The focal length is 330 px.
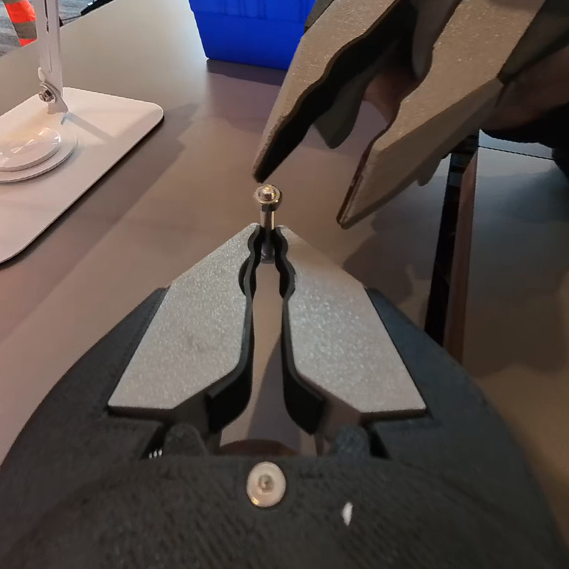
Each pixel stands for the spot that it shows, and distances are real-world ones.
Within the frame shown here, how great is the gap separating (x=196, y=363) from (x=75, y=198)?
24.3 cm

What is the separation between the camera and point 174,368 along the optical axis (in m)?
0.073

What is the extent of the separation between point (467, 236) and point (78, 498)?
24.8 cm

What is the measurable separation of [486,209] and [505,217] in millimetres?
13

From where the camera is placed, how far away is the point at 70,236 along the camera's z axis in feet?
0.759

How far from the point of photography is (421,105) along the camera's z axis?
4.11 inches

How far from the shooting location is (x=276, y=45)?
342 millimetres

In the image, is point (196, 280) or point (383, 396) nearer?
point (383, 396)

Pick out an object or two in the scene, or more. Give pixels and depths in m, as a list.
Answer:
- small silver bolt (266,217): 0.125 m

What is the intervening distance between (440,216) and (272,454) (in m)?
0.194

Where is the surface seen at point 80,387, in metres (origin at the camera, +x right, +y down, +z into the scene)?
(-0.043, 0.021, 0.068)

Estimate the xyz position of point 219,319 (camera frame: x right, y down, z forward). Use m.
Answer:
(-0.017, 0.009, 0.085)

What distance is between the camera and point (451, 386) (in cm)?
7.2

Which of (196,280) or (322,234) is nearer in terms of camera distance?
(196,280)

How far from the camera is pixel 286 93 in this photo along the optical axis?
0.121 metres

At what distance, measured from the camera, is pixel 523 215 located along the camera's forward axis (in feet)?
0.785

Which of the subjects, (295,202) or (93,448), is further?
(295,202)

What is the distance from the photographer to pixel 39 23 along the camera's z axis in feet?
0.805
